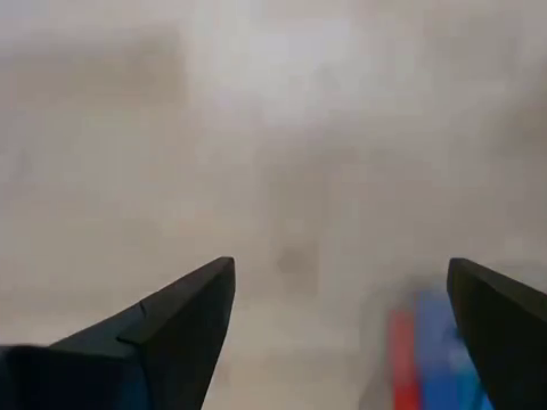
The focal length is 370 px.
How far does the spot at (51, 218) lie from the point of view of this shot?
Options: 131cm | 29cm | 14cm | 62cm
29cm
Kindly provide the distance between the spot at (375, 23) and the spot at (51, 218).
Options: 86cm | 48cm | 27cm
27cm
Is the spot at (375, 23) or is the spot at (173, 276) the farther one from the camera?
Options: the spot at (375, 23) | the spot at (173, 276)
the spot at (173, 276)
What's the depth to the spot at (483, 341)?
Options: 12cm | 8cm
8cm
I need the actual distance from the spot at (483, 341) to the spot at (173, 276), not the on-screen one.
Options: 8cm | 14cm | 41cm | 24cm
24cm
